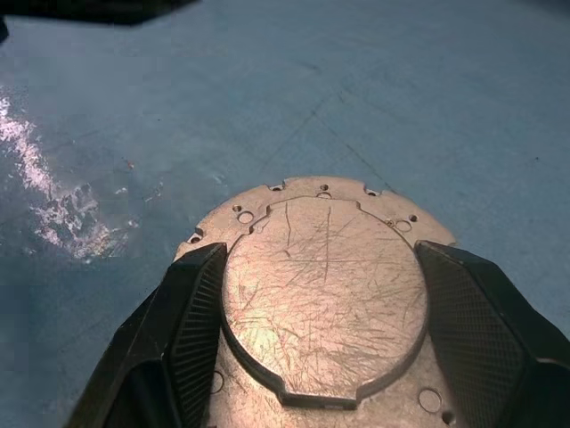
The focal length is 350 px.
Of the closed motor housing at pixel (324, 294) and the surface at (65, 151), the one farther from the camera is the surface at (65, 151).
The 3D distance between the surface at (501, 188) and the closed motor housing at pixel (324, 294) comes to 6 inches.
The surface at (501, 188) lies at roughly 7 inches from the camera.
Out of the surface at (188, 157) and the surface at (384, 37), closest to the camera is the surface at (188, 157).
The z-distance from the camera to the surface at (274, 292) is 4 inches.
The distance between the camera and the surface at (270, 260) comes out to 4 inches.
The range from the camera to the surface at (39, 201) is 7 inches.
